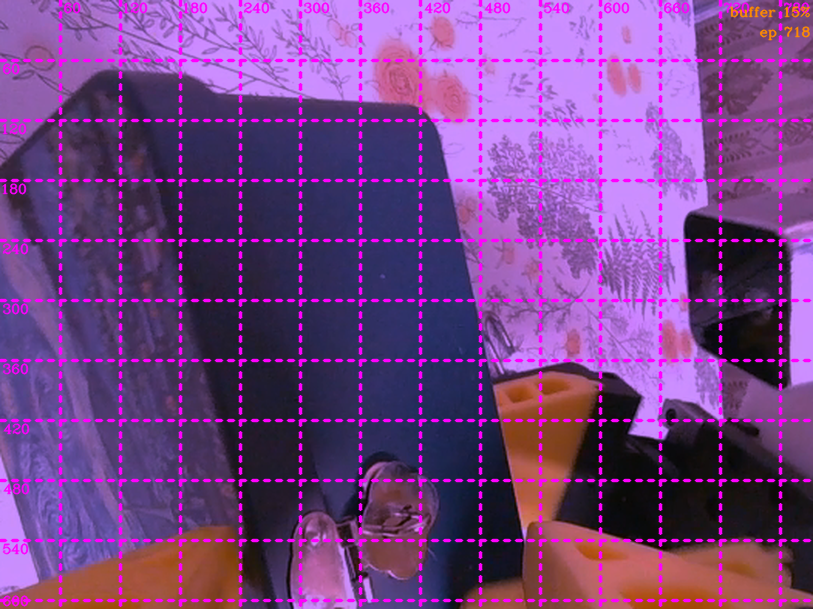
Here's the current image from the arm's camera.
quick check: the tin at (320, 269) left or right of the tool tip left
